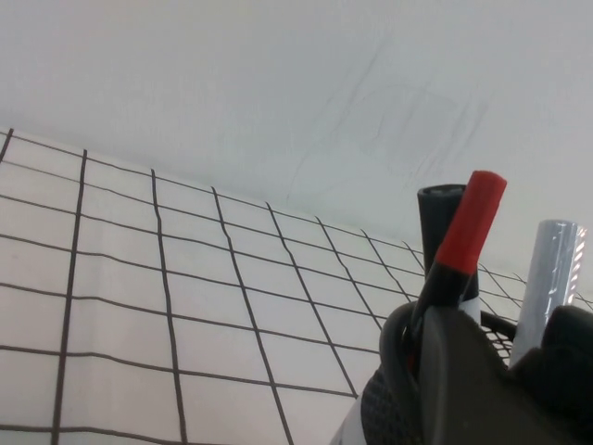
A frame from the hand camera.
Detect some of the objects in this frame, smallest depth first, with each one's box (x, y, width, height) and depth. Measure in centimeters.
1. black mesh pen cup: [331, 303, 184, 142], 14.1 cm
2. silver cylinder: [510, 220, 77, 146], 17.3 cm
3. black wire grid panel: [0, 130, 423, 315], 28.6 cm

